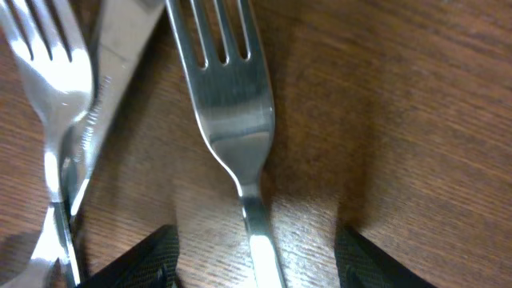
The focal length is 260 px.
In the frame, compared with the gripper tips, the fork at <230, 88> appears higher.
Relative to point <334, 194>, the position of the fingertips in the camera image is lower.
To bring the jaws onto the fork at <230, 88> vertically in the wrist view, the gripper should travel 53 mm up.
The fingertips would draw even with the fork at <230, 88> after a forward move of 10 mm.
